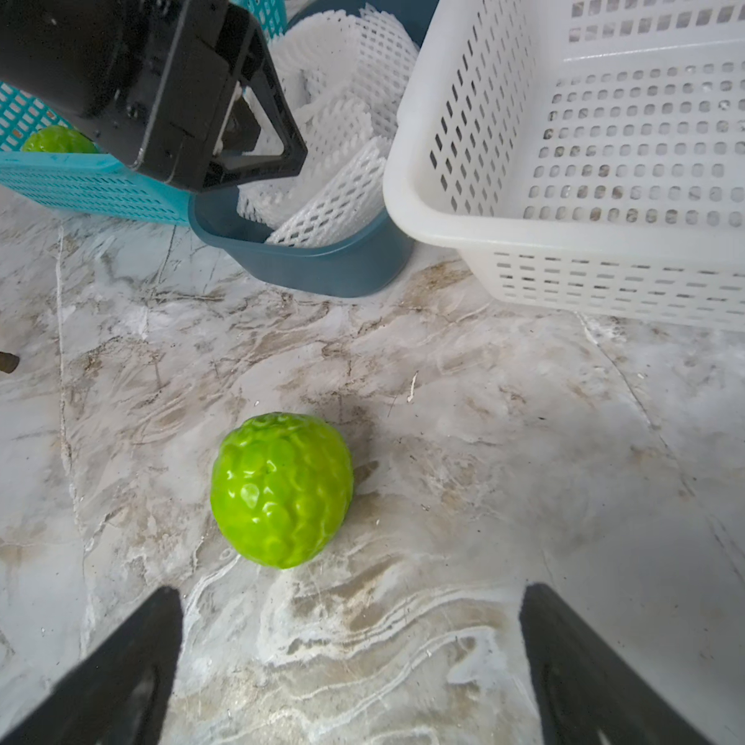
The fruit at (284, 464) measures 6.9 cm across.
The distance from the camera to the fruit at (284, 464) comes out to 19.4 cm.
